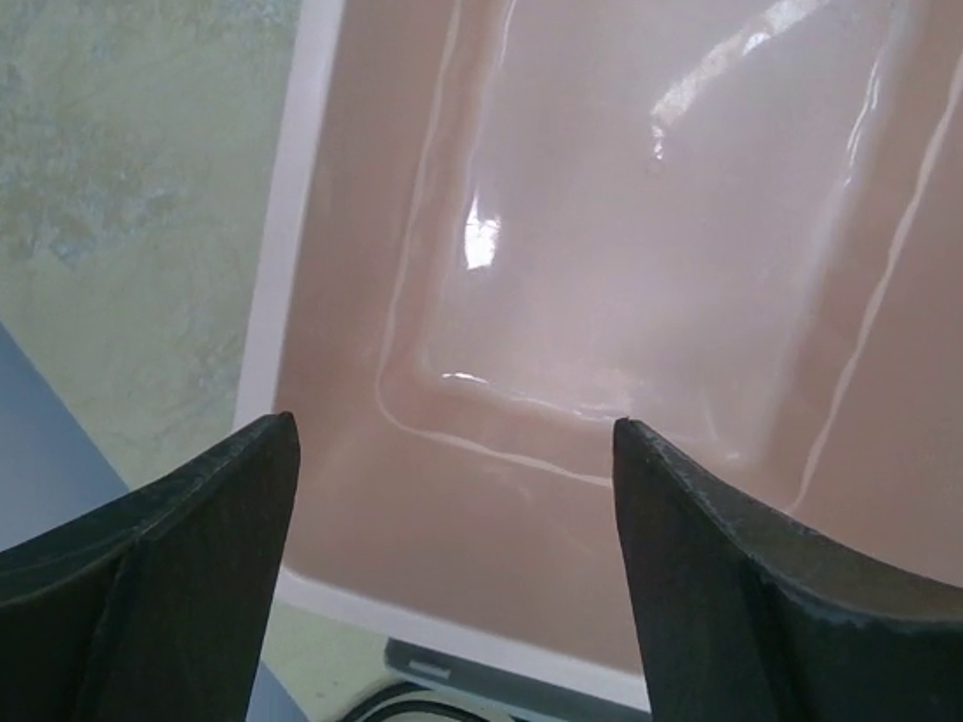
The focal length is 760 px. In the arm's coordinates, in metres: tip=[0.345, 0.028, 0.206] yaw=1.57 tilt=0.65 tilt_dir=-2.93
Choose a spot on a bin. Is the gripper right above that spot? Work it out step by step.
Bin: at (299, 145)
Where the gripper would land: (541, 272)
Error right in the image ≈ -0.053 m
Error up in the image ≈ 0.055 m
Image right, in the arm's axes = (cos(yaw), sin(yaw)) = (cos(1.57), sin(1.57)) = (0.001, 1.000)
Image up, in the arm's axes = (-sin(yaw), cos(yaw)) = (-1.000, 0.001)
Move = error right × image right + error up × image up = -0.053 × (0.001, 1.000) + 0.055 × (-1.000, 0.001) = (-0.055, -0.053) m
Goal = tip + move = (0.345, 0.028) + (-0.055, -0.053) = (0.290, -0.025) m
Length of the move = √((-0.055)² + (-0.053)²) = 0.076 m
Lined up (within 0.02 m)? 0.076 ≥ 0.02, so no
